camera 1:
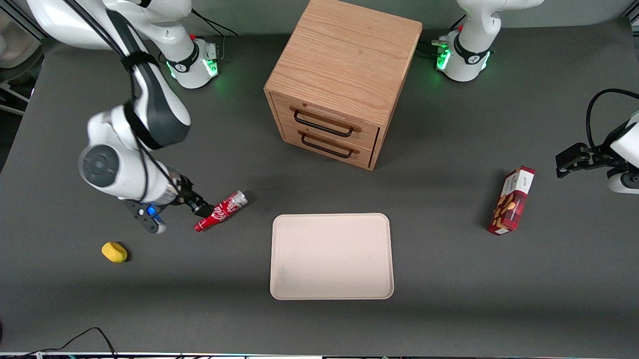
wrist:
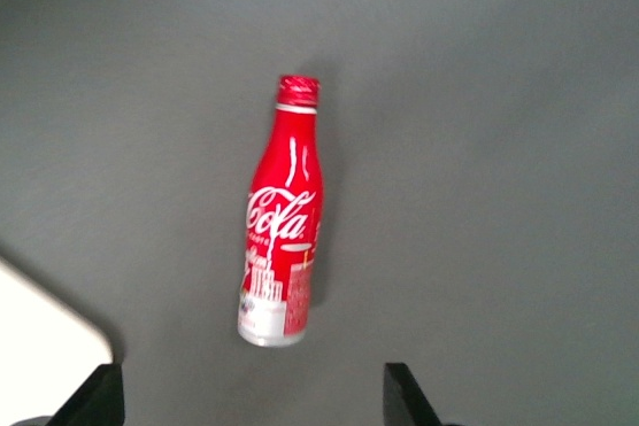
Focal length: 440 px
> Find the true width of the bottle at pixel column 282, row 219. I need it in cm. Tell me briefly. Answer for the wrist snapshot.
Around 4.9cm across.
